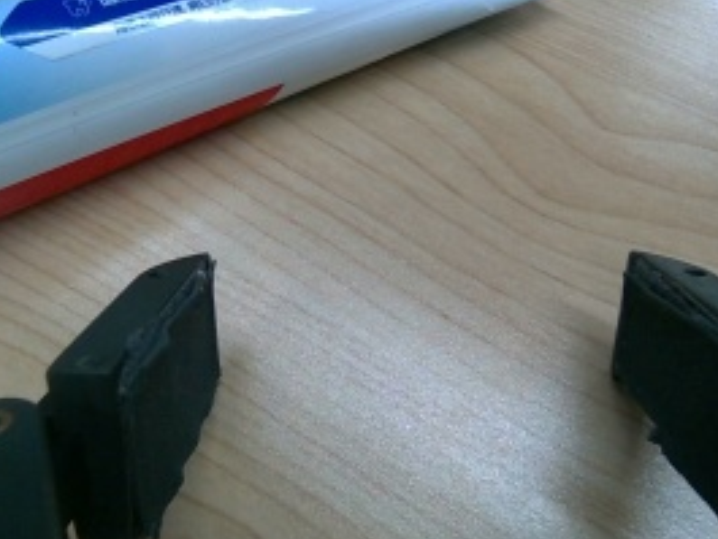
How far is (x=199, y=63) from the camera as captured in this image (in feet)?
0.38

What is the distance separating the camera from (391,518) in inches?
3.72

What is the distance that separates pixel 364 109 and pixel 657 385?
0.09 metres

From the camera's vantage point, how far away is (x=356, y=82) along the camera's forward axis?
0.14 meters

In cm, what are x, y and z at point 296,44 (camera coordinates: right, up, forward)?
(-1.3, 4.7, 12.1)

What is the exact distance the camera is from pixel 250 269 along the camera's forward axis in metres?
0.12

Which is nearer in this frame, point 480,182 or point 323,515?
point 323,515

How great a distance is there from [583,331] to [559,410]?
0.053 ft

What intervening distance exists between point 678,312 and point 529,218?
50 millimetres

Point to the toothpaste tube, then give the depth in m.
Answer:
[131, 60], 0.109 m

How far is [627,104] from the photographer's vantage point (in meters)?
0.14

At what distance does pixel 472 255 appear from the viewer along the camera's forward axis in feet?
0.38

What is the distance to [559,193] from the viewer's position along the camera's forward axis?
123 mm

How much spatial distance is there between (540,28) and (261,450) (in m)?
0.12

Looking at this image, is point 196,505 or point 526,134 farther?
point 526,134

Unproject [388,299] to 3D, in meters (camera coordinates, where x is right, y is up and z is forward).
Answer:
(0.006, -0.006, 0.113)

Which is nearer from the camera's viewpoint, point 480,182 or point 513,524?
point 513,524

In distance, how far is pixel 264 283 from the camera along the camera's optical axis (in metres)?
0.12
